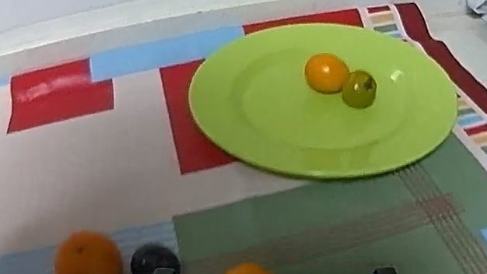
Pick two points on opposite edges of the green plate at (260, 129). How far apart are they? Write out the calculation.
True size ≈ 21.7 cm
Opposite edges: (187, 101), (457, 101)
Size in pixels = 457 - 187 = 270 px
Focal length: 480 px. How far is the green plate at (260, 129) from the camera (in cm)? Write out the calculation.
Depth = focal length × true size / size in pixels = 480 × 21.7 / 270 = 38.6 cm
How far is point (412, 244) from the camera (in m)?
0.286
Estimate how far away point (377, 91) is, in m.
0.404
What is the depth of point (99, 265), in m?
0.246
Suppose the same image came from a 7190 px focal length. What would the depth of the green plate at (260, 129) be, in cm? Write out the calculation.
Depth = focal length × true size / size in pixels = 7190 × 21.7 / 270 = 577.9 cm
